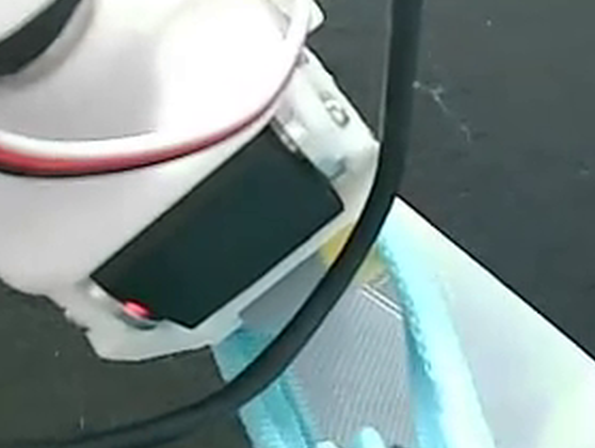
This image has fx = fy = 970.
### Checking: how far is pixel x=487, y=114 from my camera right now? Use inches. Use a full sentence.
The distance between the lens and pixel x=487, y=114 is 16.9 in.

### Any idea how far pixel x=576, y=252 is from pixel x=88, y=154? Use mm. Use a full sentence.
The real-world distance between pixel x=576, y=252 and pixel x=88, y=154 is approximately 306 mm.

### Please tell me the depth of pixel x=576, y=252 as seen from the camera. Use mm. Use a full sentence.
The camera is separated from pixel x=576, y=252 by 388 mm.

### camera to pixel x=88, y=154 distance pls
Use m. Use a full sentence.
Seen from the camera, pixel x=88, y=154 lies at a depth of 0.116 m.

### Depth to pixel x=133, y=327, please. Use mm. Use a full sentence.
Pixel x=133, y=327 has a depth from the camera of 135 mm.

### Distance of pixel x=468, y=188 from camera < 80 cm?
Yes.

